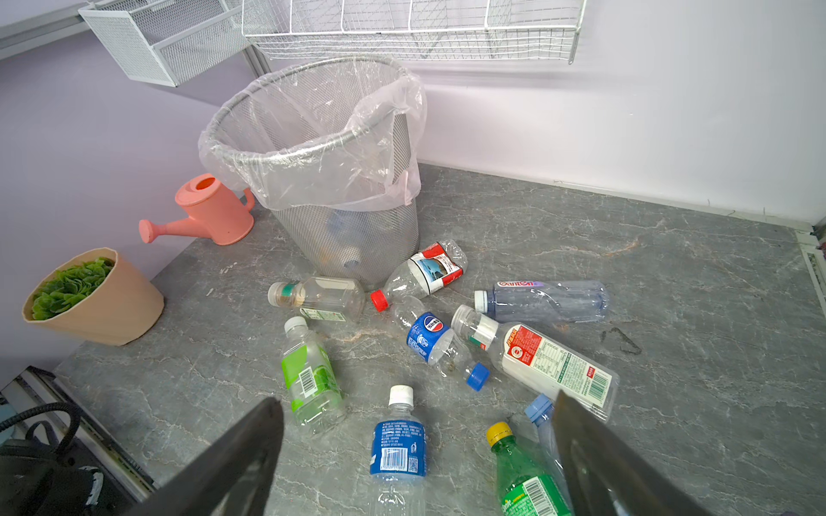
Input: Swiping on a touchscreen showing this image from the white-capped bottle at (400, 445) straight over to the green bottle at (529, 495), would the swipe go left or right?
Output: right
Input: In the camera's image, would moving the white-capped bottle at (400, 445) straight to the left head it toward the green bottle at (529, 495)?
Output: no
